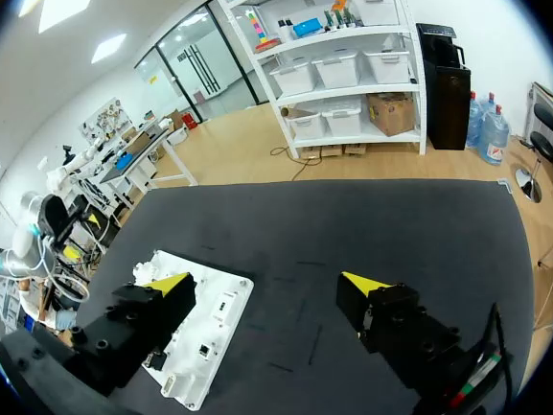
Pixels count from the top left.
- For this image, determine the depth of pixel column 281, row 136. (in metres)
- 2.036 m
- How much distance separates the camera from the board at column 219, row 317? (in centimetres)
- 24.9 cm
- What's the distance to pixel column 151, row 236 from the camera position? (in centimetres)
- 51.0 cm
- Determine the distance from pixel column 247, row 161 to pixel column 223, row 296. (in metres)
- 1.783 m
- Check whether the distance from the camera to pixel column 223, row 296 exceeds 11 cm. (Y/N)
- Y
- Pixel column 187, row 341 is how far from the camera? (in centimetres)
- 25.6 cm
